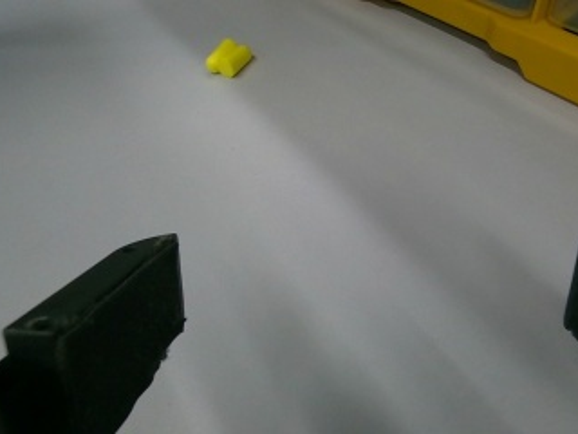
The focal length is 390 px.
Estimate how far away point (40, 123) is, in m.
0.245
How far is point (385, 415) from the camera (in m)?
0.124
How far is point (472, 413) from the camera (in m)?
0.121
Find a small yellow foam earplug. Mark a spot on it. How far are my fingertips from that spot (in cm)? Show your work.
Where the fingertips would meet: at (364, 239), depth ≈ 11.2 cm
Small yellow foam earplug: at (228, 58), depth ≈ 24.5 cm
Ahead = object depth - fingertip depth = 24.5 - 11.2 = 13.3 cm
Right of the fingertips ≈ -7.5 cm
Down from the fingertips ≈ -10.6 cm
Straight-line distance = √(ahead² + right² + down²) = √(13.3² + (-7.5)² + (-10.6)²) = 18.6 cm
